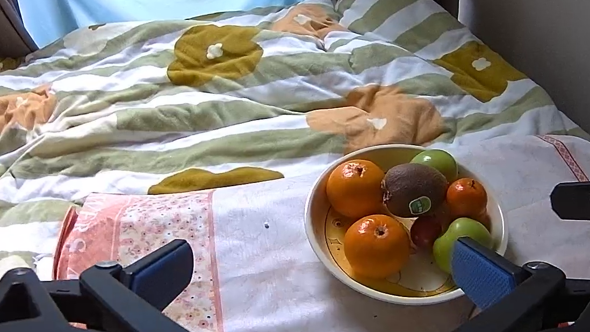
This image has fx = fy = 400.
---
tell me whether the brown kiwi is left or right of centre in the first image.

right

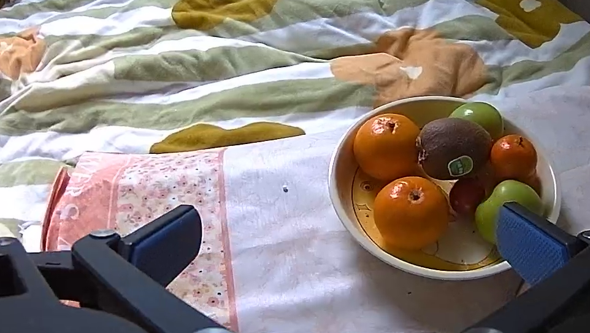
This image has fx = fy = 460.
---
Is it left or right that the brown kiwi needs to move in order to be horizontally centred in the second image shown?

left

